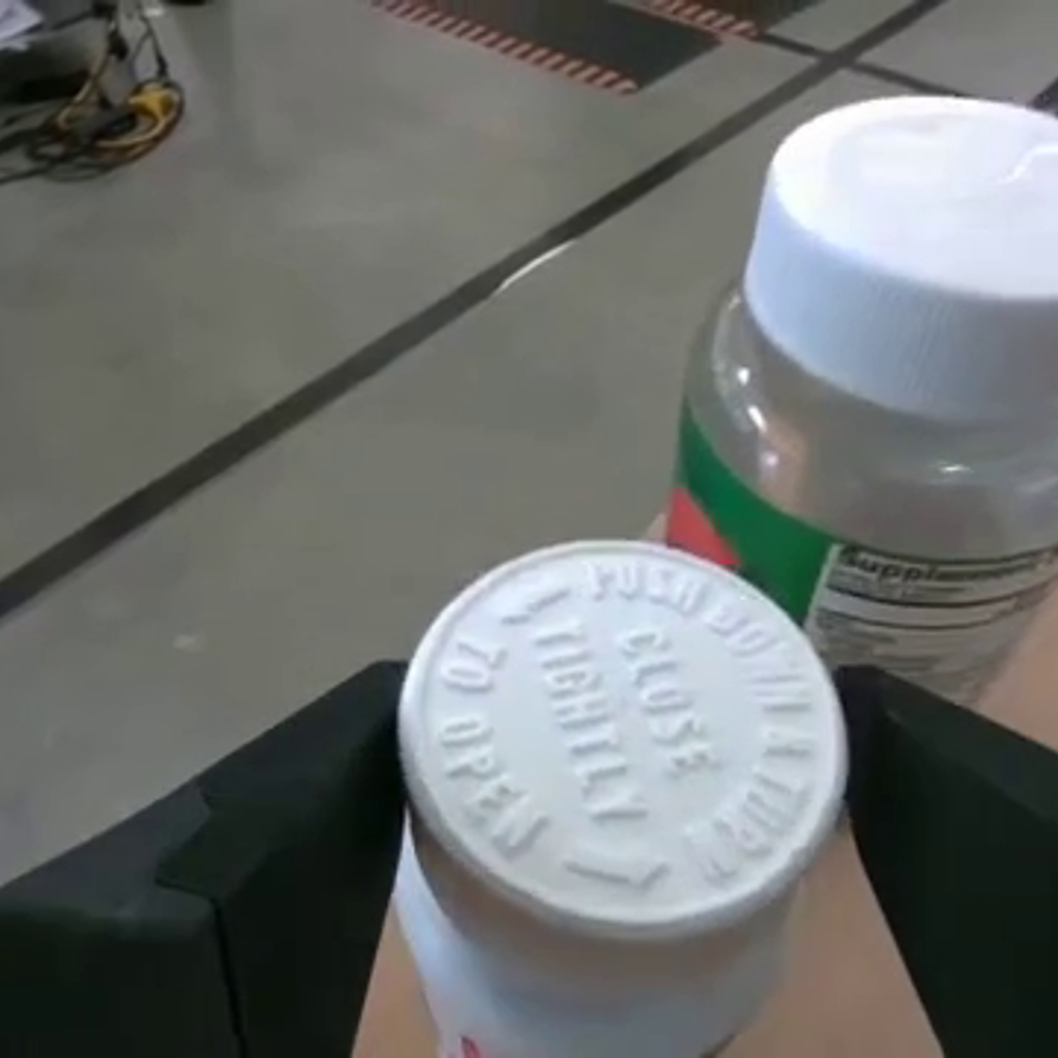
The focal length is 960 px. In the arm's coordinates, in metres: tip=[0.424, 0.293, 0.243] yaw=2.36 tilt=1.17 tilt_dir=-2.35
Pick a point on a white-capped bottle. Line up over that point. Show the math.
White-capped bottle: pixel (618, 733)
Spot straight below the gripper: (628, 703)
Offset right in the image ≈ -0.003 m
Offset up in the image ≈ -0.016 m
Image right, in the arm's axes = (cos(yaw), sin(yaw)) = (cos(2.36), sin(2.36)) = (-0.710, 0.704)
Image up, in the arm's axes = (-sin(yaw), cos(yaw)) = (-0.704, -0.710)
Move = offset right × image right + offset up × image up = -0.003 × (-0.710, 0.704) + (-0.016) × (-0.704, -0.710) = (0.013, 0.009) m
Goal = tip + move = (0.424, 0.293) + (0.013, 0.009) = (0.437, 0.302) m
Length of the move = √(0.013² + 0.009²) = 0.016 m
Lined up before moving (within 0.02 m)? 0.016 < 0.02, so yes
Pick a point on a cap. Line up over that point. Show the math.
Cap: pixel (618, 880)
Spot straight below the gripper: (628, 703)
Offset right in the image ≈ -0.004 m
Offset up in the image ≈ -0.029 m
Image right, in the arm's axes = (cos(yaw), sin(yaw)) = (cos(2.36), sin(2.36)) = (-0.710, 0.704)
Image up, in the arm's axes = (-sin(yaw), cos(yaw)) = (-0.704, -0.710)
Move = offset right × image right + offset up × image up = -0.004 × (-0.710, 0.704) + (-0.029) × (-0.704, -0.710) = (0.023, 0.018) m
Goal = tip + move = (0.424, 0.293) + (0.023, 0.018) = (0.447, 0.311) m
Length of the move = √(0.023² + 0.018²) = 0.029 m
Lined up before moving (within 0.02 m)? 0.029 ≥ 0.02, so no
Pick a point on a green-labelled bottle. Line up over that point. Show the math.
Green-labelled bottle: pixel (930, 383)
Spot straight below the gripper: (628, 703)
Offset right in the image ≈ 0.035 m
Offset up in the image ≈ 0.025 m
Image right, in the arm's axes = (cos(yaw), sin(yaw)) = (cos(2.36), sin(2.36)) = (-0.710, 0.704)
Image up, in the arm's axes = (-sin(yaw), cos(yaw)) = (-0.704, -0.710)
Move = offset right × image right + offset up × image up = 0.035 × (-0.710, 0.704) + 0.025 × (-0.704, -0.710) = (-0.042, 0.007) m
Goal = tip + move = (0.424, 0.293) + (-0.042, 0.007) = (0.382, 0.300) m
Length of the move = √((-0.042)² + 0.007²) = 0.043 m
Lined up before moving (within 0.02 m)? 0.043 ≥ 0.02, so no
